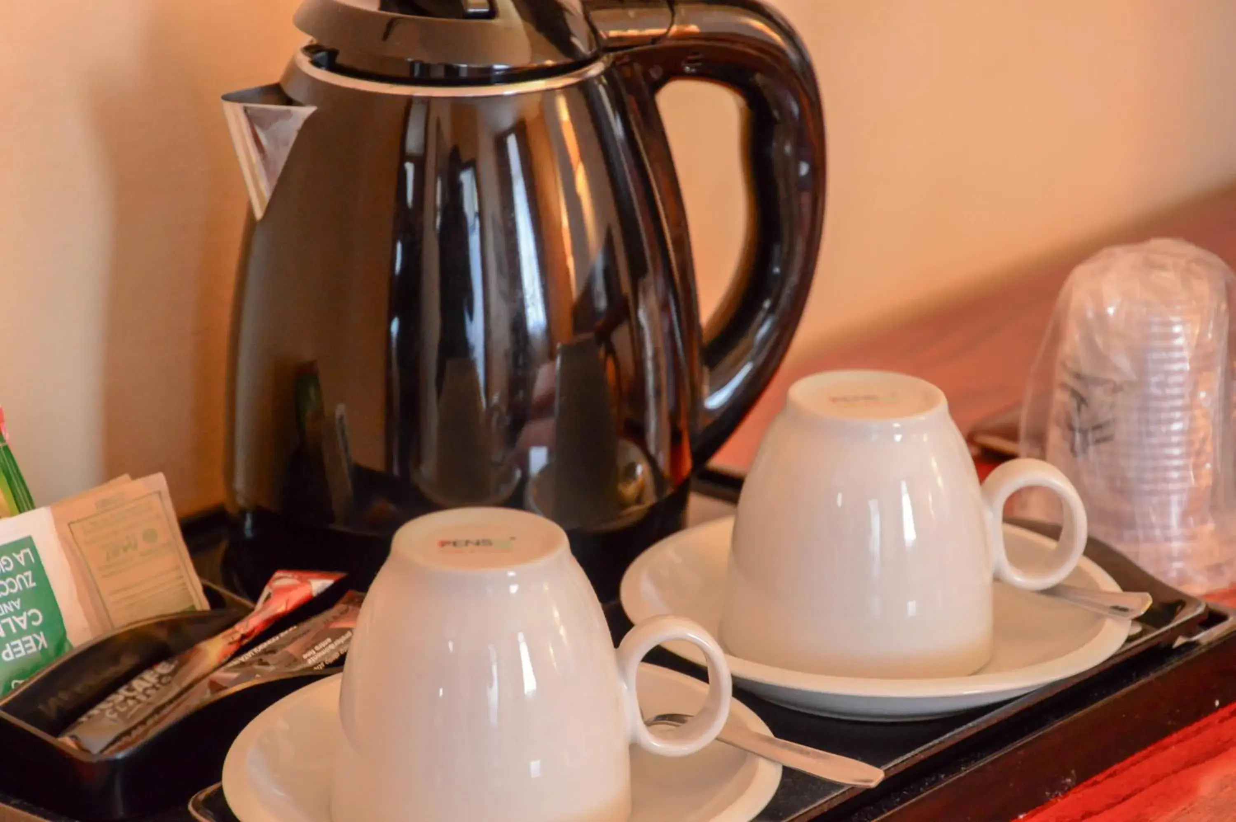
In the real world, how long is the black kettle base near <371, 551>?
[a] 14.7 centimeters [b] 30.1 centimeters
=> a
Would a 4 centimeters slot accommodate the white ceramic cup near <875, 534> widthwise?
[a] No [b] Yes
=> a
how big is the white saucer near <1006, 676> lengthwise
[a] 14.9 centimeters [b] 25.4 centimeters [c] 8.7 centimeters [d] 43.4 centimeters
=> a
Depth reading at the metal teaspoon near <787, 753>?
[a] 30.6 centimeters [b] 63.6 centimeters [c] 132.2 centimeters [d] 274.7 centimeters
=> b
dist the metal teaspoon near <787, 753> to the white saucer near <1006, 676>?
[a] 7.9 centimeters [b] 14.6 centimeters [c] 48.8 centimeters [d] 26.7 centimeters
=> a
